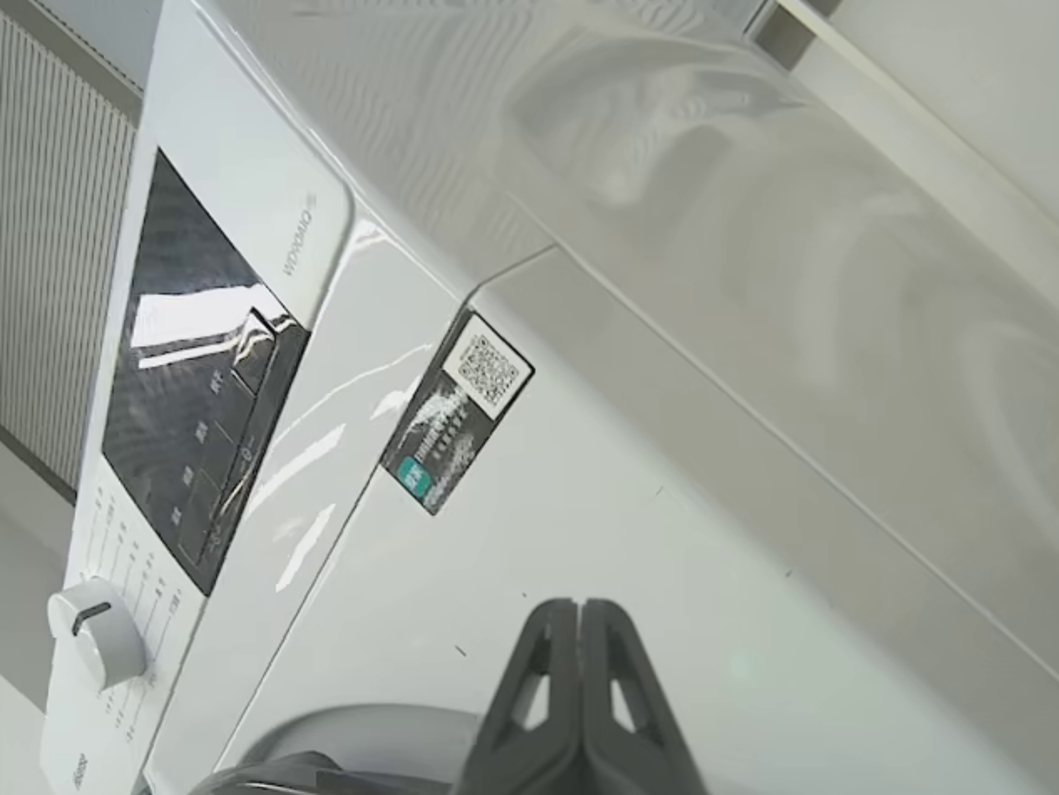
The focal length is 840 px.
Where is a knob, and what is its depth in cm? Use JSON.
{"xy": [92, 621], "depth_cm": 37.7}
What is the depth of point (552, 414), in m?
0.221
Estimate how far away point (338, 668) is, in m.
0.314
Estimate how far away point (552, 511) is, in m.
0.233
